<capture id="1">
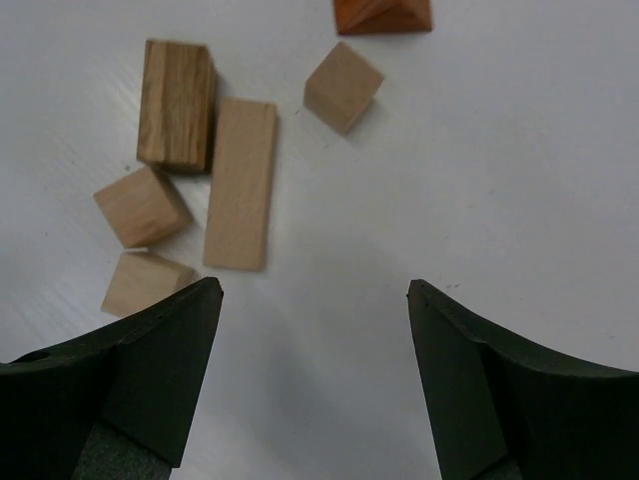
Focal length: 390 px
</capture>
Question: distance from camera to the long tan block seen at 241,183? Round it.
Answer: 21 centimetres

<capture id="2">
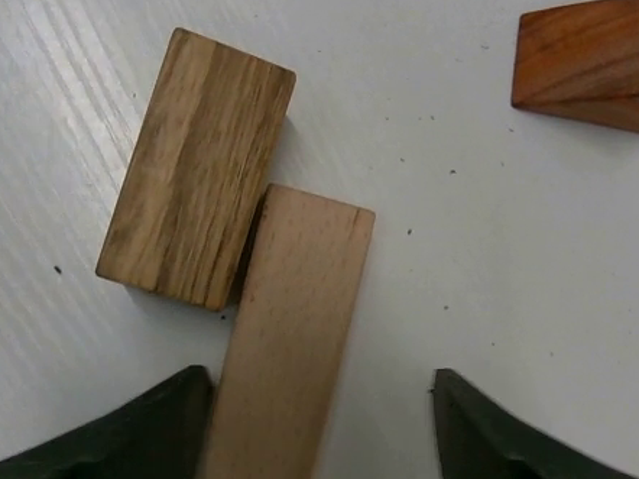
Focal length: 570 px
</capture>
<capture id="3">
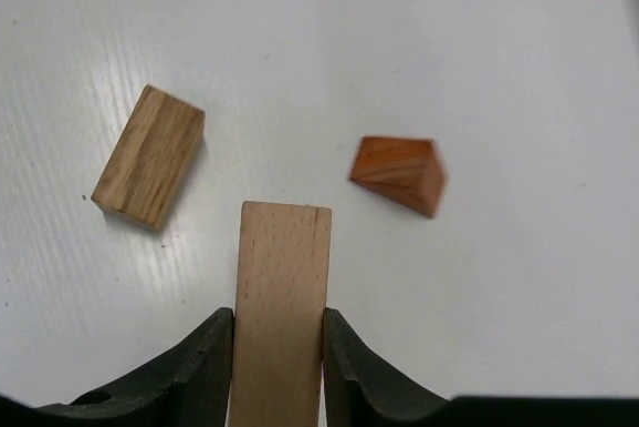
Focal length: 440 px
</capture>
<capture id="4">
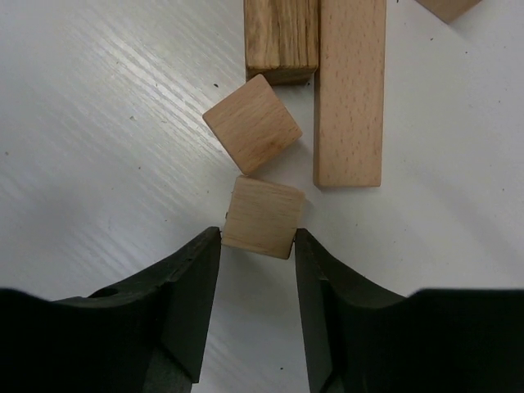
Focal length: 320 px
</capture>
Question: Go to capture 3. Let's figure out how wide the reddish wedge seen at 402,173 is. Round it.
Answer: 3 centimetres

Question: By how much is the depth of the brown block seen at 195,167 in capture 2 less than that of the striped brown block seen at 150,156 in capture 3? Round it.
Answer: 7 centimetres

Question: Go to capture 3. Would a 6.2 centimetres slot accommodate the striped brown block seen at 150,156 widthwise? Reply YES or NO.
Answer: YES

